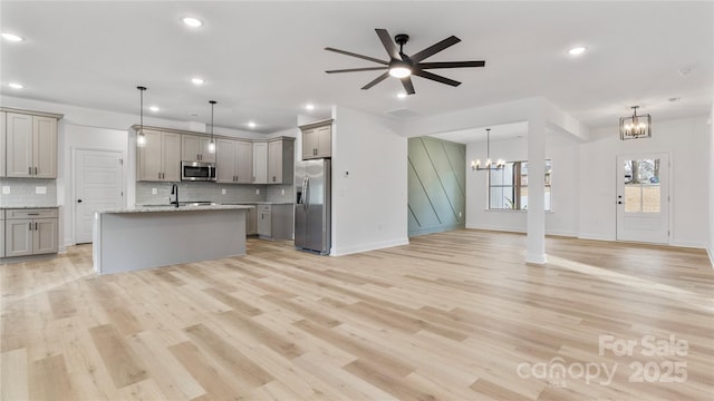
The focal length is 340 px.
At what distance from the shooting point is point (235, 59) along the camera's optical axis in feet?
13.7

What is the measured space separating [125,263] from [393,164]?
510cm

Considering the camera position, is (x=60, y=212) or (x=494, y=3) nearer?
(x=494, y=3)

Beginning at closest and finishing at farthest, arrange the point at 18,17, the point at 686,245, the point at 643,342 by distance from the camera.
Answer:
the point at 643,342 → the point at 18,17 → the point at 686,245

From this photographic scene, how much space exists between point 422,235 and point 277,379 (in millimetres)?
7617

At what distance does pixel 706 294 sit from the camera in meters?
3.88

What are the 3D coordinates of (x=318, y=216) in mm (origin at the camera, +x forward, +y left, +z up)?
(6461, 724, -304)

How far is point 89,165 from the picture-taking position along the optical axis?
7.18 meters

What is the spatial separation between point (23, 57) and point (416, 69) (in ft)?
15.3

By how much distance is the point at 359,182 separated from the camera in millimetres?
6742

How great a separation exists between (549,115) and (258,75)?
477 cm

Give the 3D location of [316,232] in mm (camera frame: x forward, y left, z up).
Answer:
(6496, 770, -602)

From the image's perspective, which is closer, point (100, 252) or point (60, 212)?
point (100, 252)

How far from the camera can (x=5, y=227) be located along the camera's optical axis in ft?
17.4

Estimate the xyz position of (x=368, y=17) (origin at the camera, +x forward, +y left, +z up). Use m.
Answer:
(3.11, -0.11, 1.66)

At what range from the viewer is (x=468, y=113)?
21.3ft

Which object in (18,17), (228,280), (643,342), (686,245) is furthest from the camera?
(686,245)

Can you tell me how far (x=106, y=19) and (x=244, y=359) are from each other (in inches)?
130

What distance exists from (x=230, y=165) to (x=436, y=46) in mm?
6580

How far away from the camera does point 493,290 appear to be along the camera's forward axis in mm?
4059

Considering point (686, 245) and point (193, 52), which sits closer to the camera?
point (193, 52)

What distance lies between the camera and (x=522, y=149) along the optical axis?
32.3ft

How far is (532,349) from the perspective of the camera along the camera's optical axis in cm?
252
